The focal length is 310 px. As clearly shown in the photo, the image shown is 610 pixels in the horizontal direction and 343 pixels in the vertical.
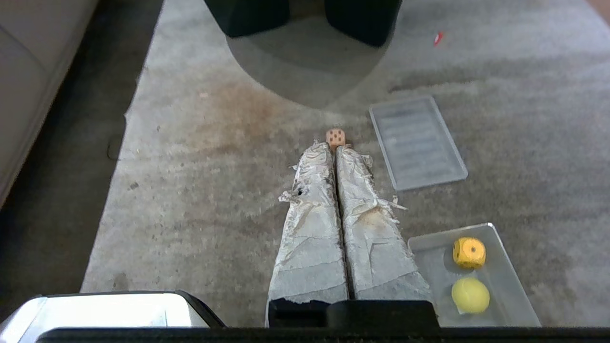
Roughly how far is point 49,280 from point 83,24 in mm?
781

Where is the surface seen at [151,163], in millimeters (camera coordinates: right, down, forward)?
(-431, -30, 864)

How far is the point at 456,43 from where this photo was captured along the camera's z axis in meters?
0.99

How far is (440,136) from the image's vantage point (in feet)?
2.66

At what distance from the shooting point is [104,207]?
0.81 metres

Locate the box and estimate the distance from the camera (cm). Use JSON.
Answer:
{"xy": [510, 281], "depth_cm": 57.7}

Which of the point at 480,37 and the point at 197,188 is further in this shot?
the point at 480,37

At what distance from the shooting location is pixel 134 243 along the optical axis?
2.470ft

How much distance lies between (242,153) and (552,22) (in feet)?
3.67

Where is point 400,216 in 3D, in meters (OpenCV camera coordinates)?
(0.230, 0.102, 0.720)

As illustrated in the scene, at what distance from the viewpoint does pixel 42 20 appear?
2.644ft

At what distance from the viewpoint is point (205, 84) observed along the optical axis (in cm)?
99.9

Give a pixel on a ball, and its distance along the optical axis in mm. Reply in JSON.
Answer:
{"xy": [470, 295], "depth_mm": 570}

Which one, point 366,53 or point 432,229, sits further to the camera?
point 366,53

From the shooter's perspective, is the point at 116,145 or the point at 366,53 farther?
the point at 366,53

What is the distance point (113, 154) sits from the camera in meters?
0.89

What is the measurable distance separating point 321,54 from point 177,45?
1.767 ft

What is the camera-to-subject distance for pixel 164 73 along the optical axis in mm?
1044

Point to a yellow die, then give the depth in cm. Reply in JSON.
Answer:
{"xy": [469, 252], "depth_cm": 61.2}

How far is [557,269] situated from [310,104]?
2.362ft
